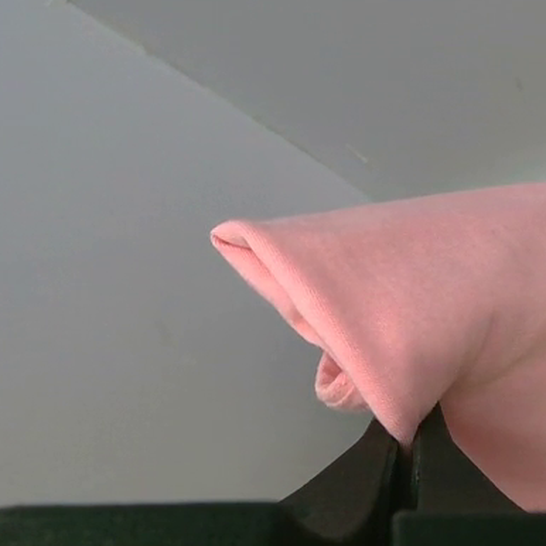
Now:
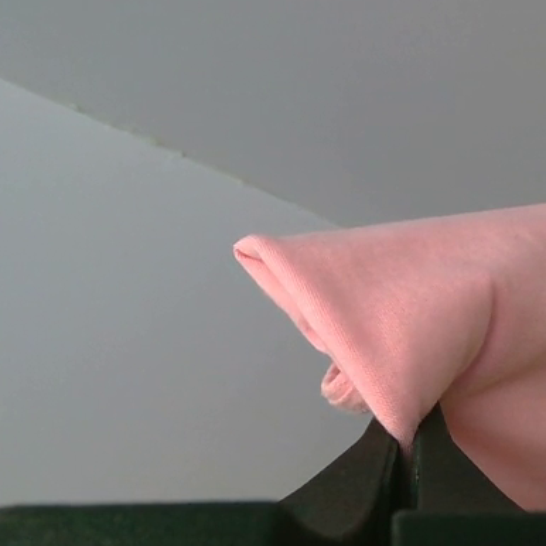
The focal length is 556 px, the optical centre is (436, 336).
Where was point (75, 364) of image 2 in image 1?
out of view
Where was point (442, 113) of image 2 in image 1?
[398, 26]
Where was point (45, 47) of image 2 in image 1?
out of view
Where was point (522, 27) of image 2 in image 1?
out of view
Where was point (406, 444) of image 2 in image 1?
on the gripper
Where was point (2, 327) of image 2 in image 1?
out of view
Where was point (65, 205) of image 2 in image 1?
out of view
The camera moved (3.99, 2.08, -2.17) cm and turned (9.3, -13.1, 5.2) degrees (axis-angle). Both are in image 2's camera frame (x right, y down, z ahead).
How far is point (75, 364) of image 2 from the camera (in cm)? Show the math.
Match in image 1: out of view, so can't triangulate
Estimated depth ≈ 37.0 cm
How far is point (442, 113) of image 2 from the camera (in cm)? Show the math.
Match in image 1: (398, 26)
Lens distortion: small
Corrected for the turn = (398, 26) rotated by (-9.3, 13.1, -5.2) degrees = (502, 133)
Disparity in x = 502 - 442 = 60 px
Pixels from centre = 502 - 436 = 66 px
Depth = (focal length × move right - pixels from centre × move ahead) / disparity = (556 × 3.99 - 66 × (-2.17)) / 60 = (2218.44 - (-143.22)) / 60 = 2361.66 / 60 = 39.4 cm
